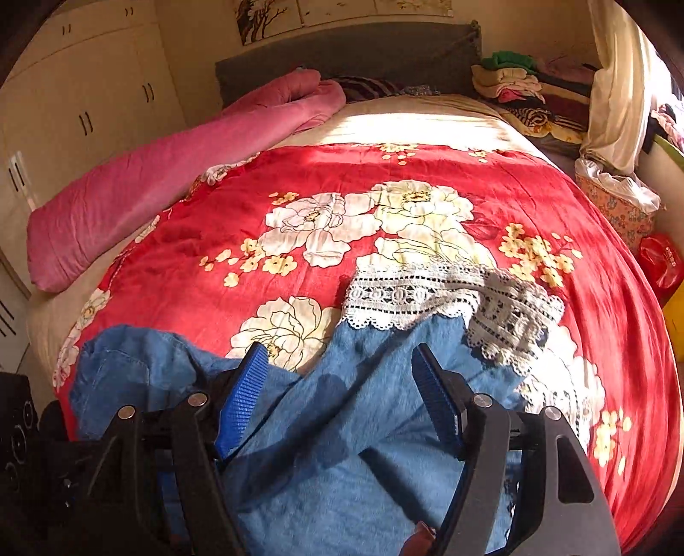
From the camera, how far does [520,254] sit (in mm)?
248

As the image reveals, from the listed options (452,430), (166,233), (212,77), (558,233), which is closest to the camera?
(452,430)

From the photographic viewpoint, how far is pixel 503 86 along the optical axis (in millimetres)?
942

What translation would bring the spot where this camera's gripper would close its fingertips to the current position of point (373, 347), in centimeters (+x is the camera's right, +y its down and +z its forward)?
(2.4, 1.4, 6.4)

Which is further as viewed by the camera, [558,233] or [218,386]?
[558,233]

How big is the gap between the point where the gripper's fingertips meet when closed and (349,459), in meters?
0.080

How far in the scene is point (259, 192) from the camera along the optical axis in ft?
1.465

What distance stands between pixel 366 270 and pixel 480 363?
14.2 cm

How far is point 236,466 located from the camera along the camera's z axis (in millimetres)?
127

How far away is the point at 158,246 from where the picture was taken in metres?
0.387

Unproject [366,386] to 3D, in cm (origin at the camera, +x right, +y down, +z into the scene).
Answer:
(1.7, 6.9, 16.2)

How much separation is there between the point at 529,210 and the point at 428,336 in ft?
0.921

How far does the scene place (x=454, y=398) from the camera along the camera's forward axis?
0.076 m

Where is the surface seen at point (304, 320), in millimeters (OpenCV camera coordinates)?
(-33, 36, 238)

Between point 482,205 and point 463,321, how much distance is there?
0.218 m

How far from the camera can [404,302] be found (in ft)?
0.703

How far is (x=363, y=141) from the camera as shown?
613 mm

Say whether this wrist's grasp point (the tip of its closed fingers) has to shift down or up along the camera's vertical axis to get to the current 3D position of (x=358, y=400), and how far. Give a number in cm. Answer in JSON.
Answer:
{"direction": "down", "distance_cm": 4.0}

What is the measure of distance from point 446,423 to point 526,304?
5.50 inches

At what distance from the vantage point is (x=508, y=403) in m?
0.142

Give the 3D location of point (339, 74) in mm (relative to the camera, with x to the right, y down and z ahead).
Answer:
(-7, -1502, 1472)

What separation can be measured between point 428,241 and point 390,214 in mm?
70

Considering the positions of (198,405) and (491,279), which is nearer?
(198,405)

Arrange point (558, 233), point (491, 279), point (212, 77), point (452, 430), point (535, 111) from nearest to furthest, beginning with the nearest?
point (452, 430) → point (491, 279) → point (558, 233) → point (535, 111) → point (212, 77)

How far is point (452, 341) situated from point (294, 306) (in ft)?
0.486

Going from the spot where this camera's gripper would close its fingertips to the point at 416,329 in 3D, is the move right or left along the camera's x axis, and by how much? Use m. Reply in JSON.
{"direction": "right", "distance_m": 0.054}

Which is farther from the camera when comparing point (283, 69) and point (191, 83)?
point (191, 83)
